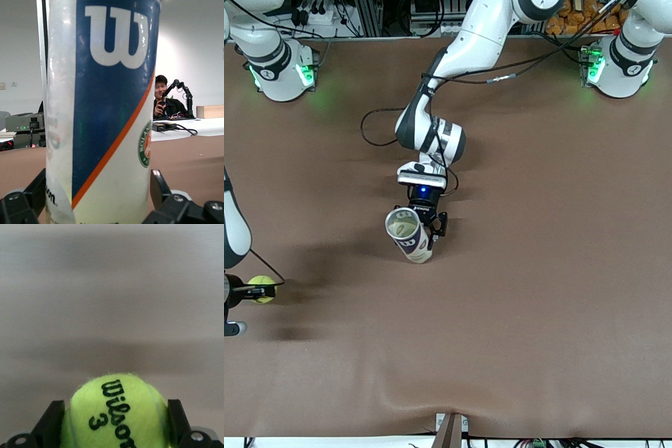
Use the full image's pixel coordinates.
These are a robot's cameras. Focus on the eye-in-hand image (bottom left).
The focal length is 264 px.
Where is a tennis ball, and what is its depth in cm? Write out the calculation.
Pixel: (116, 425)
Endpoints: (62, 425), (168, 425)
Apparent size = 168 - 62 = 106 px
Actual size ≈ 5.5 cm
Distance from the camera = focal length · actual size / apparent size = 264 · 5.5 / 106 = 13.7 cm
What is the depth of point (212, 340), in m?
0.221
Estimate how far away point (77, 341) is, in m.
0.237
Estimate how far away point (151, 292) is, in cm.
21.7
